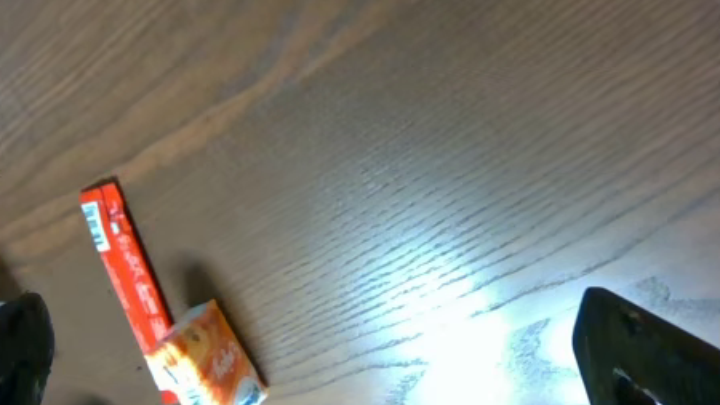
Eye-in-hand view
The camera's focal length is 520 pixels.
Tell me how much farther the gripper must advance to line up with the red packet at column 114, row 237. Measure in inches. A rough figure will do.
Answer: 8 in.
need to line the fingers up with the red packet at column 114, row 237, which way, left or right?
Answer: Looks like left.
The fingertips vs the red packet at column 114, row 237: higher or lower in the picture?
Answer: In the picture, the fingertips appear lower than the red packet at column 114, row 237.
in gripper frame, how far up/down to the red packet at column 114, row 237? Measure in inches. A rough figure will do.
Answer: The up/down offset of the red packet at column 114, row 237 from the tool axis, in the tool frame, is 5 in down.
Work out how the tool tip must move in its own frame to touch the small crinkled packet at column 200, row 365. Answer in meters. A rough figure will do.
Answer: Move the gripper 0.06 m left, 0.16 m down and 0.15 m forward.
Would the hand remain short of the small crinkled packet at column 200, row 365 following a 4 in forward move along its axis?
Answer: Yes.
